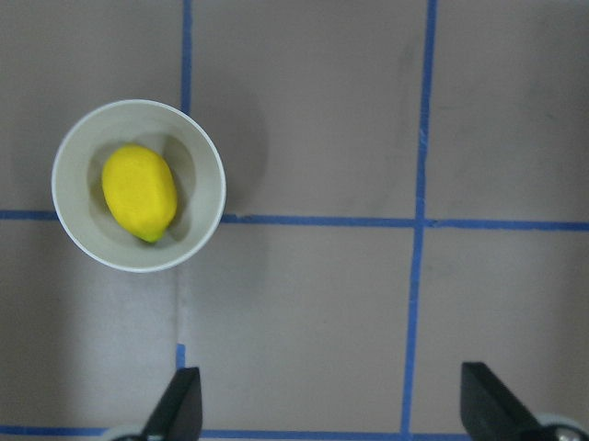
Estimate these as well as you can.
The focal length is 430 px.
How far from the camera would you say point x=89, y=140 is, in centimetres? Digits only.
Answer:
38.3
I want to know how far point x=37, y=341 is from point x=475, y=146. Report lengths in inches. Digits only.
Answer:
19.7
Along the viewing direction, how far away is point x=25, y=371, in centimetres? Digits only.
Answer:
45.4
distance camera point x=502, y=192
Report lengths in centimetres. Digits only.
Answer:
44.2
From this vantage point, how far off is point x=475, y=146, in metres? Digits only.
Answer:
0.437
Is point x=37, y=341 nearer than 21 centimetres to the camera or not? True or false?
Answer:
False.
